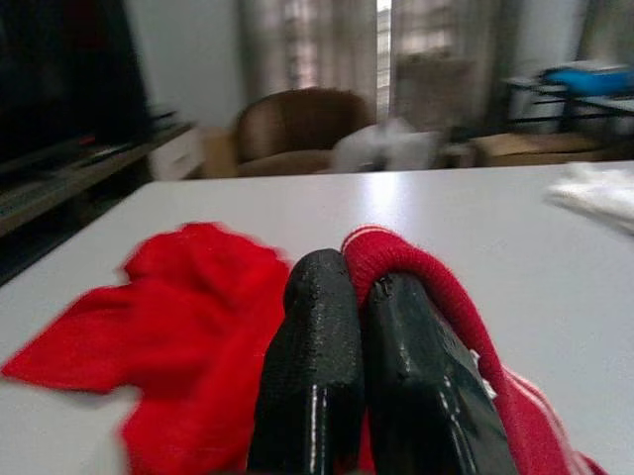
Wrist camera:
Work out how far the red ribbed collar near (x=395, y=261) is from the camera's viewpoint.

3.1 inches.

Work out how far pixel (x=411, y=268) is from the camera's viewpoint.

3.1 inches.

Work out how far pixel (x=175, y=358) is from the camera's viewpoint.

12.7 inches.

